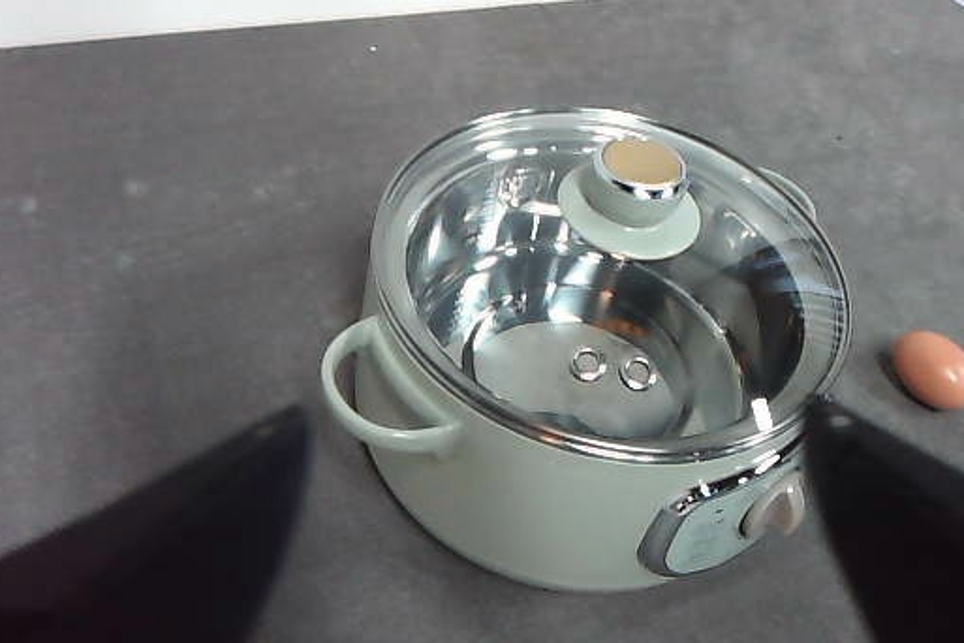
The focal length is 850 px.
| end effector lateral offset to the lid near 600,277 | 27 mm to the right |
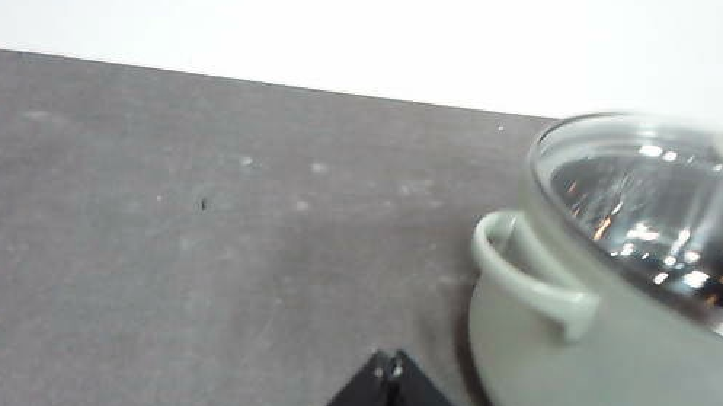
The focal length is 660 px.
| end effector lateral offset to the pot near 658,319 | 108 mm to the right |
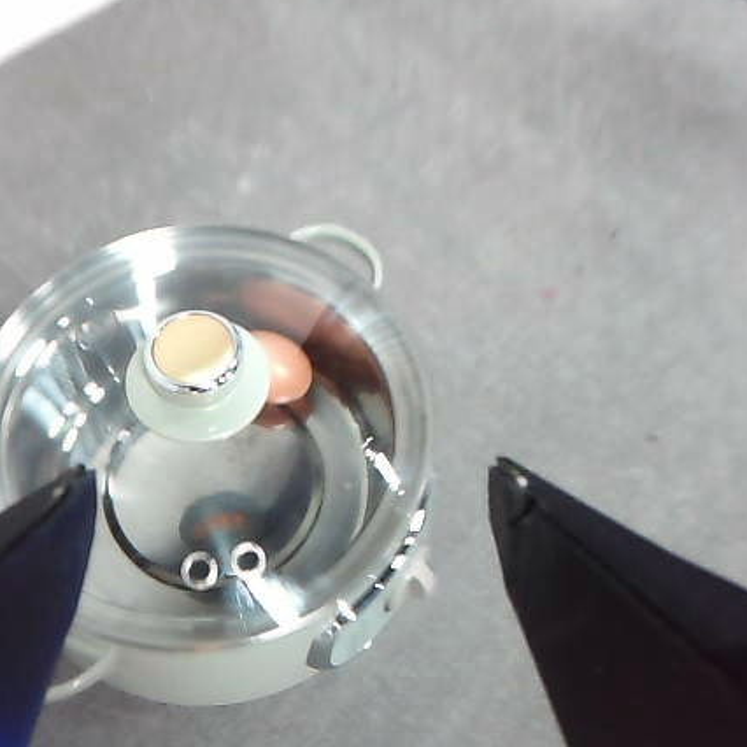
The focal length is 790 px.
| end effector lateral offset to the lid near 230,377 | 28 mm to the left |
